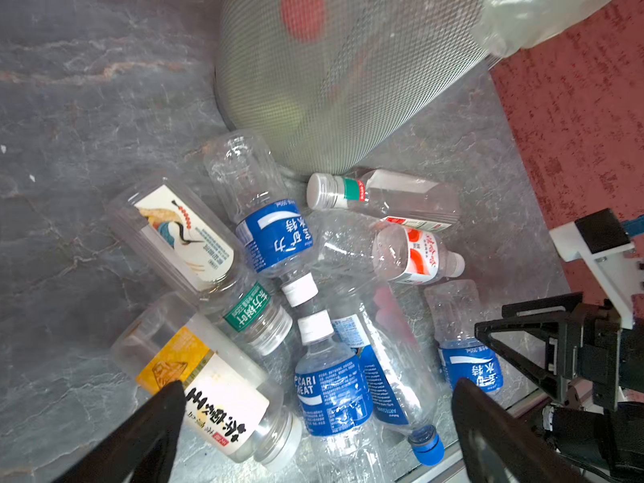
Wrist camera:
Q1. Please report the distance between the lens and point x=67, y=180. Answer in inches.
A1. 9.0 inches

Q2. Which would the camera see as farther away: point x=458, y=364 or point x=328, y=257?
A2. Point x=458, y=364

Q3. Tell me how far into the scene point x=136, y=305 sits, measured from the camera. Answer in inches.
A3. 8.9 inches

Q4. what is distance of point x=75, y=35 to the camera
Answer in inches.
A4. 10.3 inches

Q5. Can you tell me which is farther away, point x=254, y=385 or point x=246, y=155?
A5. Point x=246, y=155

Q6. How far is point x=328, y=257 to point x=254, y=385? Answer in inches.
A6. 4.8 inches

